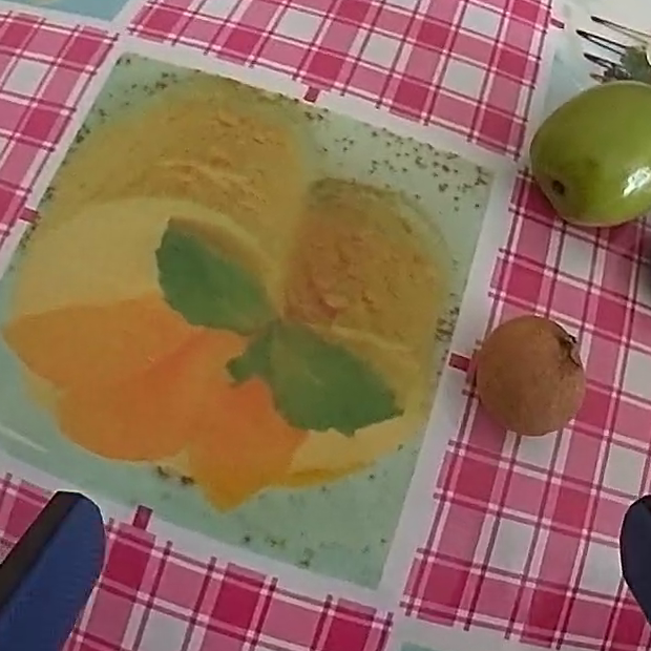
Before the grasp: does the small brown kiwi at pixel <527, 373> fit within a 6 cm grip aperture? Yes or no?

yes

How far does the camera sit from the small brown kiwi at pixel <527, 373>? [cm] No need to be exact.

14

